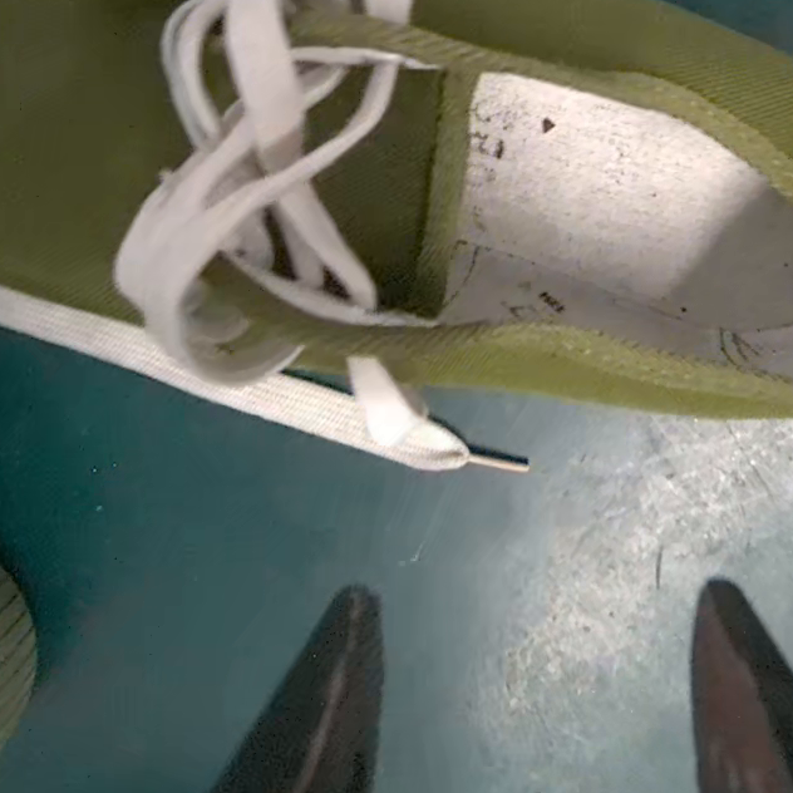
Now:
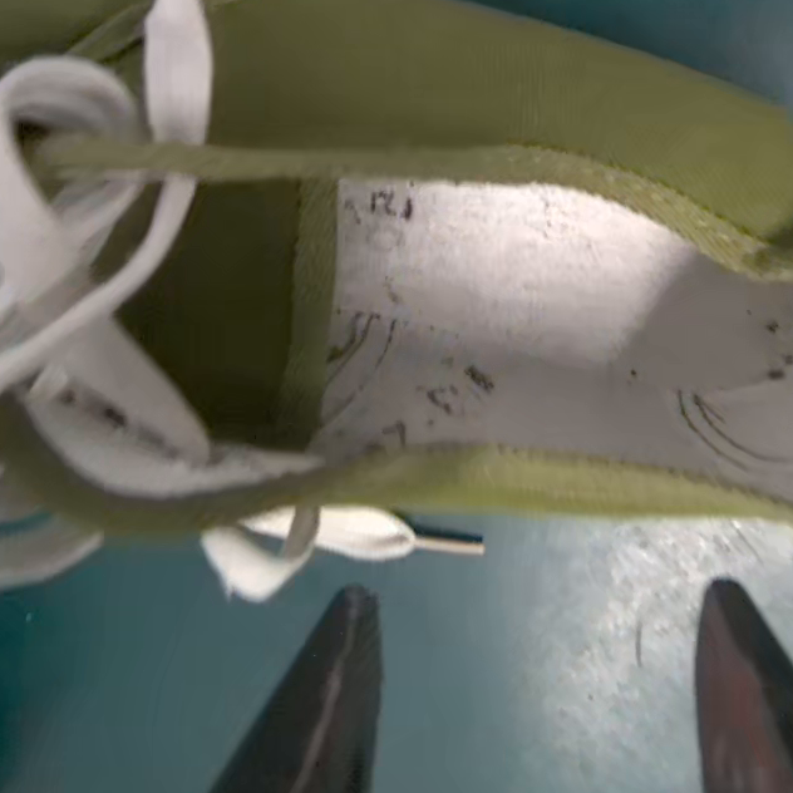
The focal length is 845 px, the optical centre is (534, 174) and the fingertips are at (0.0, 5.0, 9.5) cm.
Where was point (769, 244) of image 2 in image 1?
out of view
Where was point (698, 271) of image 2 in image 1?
[751, 219]
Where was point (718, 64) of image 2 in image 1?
[778, 45]
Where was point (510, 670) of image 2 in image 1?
[541, 585]
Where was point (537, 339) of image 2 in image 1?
[603, 272]
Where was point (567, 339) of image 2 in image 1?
[629, 274]
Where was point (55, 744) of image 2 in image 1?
[106, 634]
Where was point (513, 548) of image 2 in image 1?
[554, 471]
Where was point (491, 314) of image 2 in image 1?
[565, 247]
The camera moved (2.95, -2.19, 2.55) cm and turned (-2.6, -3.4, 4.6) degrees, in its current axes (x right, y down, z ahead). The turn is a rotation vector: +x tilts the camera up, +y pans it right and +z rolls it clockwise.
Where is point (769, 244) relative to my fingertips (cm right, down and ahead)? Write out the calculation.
Match in image 1: out of view, so can't triangulate
Depth ≈ 13.2 cm
Right of the camera = (x - centre x) × depth / focal length = (769 - 534) × 13.2 / 845 = 3.7 cm
Down from the camera = (y - centre y) × depth / focal length = (244 - 174) × 13.2 / 845 = 1.1 cm
Offset = (right, down, depth) - fingertips = (3.7, 1.1, 13.2) - (0.0, 5.0, 9.5) = (3.7, -3.9, 3.7) cm
Between the fingers? no
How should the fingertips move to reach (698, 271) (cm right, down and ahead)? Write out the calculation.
Match in image 1: (751, 219)
Lens distortion: small
With the camera's turn undone = (751, 219) rotated by (2.6, 3.4, -4.6) degrees = (806, 161)
Parallax in y = 161 - 271 = -110 px
Pixels from centre = 161 - 174 = -13 px
Depth = (focal length × move down - pixels from centre × move ahead) / parallax = (845 × (-2.19) - (-13) × 2.55) / (-110) = (-1850.55 - (-33.15)) / (-110) = -1817.4 / (-110) = 16.5 cm
Right of the camera = (x - centre x) × depth / focal length = (698 - 534) × 16.5 / 845 = 3.2 cm
Down from the camera = (y - centre y) × depth / focal length = (271 - 174) × 16.5 / 845 = 1.9 cm
Offset = (right, down, depth) - fingertips = (3.2, 1.9, 16.5) - (0.0, 5.0, 9.5) = (3.2, -3.1, 7.0) cm
Between the fingers? no
